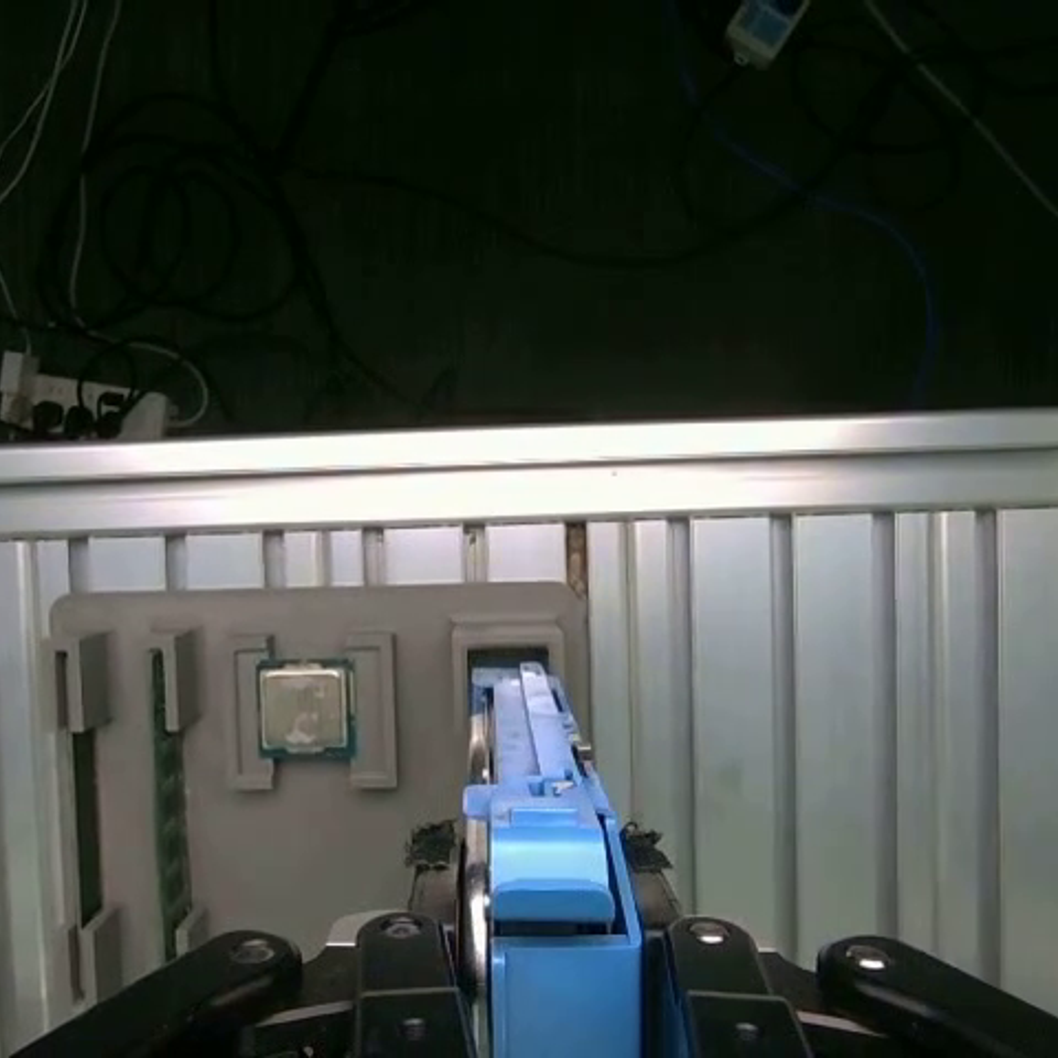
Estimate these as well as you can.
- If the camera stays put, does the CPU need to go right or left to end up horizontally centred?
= right
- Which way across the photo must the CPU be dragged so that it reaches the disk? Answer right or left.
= right
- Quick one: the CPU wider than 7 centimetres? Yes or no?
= No
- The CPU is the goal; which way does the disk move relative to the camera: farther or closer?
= farther
